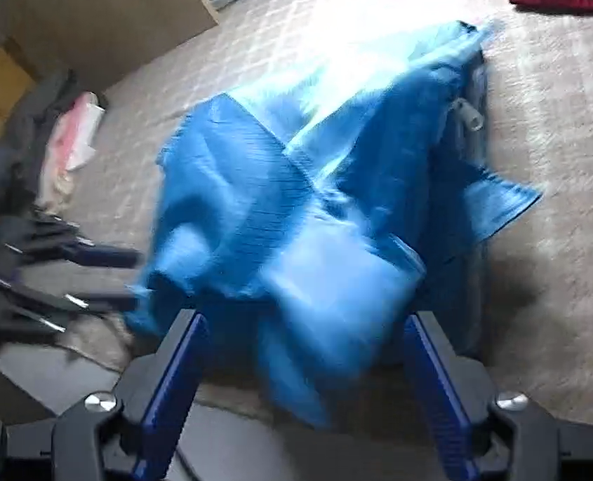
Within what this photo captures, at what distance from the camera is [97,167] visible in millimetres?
646

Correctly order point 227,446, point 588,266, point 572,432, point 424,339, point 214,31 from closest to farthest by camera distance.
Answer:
point 572,432 → point 424,339 → point 588,266 → point 227,446 → point 214,31

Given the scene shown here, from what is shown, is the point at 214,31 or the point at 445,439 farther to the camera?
the point at 214,31

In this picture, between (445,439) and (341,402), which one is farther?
(341,402)

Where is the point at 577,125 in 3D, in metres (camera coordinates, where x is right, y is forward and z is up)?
(0.183, 0.232, 0.072)

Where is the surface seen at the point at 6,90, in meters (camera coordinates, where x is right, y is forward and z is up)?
(-0.729, 0.856, 0.358)

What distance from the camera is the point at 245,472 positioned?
25.8 centimetres

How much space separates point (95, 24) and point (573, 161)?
0.88 meters

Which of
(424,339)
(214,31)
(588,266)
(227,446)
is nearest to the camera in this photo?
(424,339)

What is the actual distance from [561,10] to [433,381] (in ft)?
1.12

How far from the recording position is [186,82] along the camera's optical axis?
59.3 centimetres

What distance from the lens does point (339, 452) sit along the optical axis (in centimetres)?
23.1

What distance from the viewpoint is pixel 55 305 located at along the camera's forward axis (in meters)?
0.27

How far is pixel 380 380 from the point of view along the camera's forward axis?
0.784ft

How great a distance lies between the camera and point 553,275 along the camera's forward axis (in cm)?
20.8

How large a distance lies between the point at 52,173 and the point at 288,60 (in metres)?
0.45

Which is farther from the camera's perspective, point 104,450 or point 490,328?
point 490,328

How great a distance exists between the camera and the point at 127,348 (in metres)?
0.38

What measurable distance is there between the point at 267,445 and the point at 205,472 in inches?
2.32

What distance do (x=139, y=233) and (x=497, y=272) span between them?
0.37 meters

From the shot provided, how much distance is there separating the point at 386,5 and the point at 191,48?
388 millimetres

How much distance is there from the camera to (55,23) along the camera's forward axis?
76.5cm

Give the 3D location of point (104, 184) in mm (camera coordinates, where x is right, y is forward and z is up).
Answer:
(-284, 593, 79)
